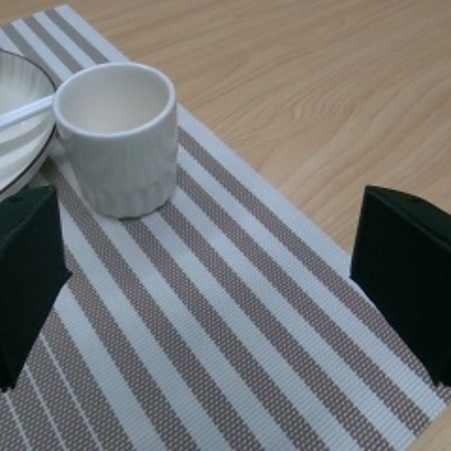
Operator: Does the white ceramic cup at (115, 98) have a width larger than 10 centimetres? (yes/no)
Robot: No
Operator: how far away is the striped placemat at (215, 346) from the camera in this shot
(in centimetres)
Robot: Approx. 20.3 centimetres
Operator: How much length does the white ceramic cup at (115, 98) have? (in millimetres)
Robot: Approx. 87 millimetres
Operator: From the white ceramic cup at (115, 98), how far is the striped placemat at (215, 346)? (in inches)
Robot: Approx. 5.9 inches
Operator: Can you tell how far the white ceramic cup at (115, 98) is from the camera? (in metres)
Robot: Approx. 0.240 metres
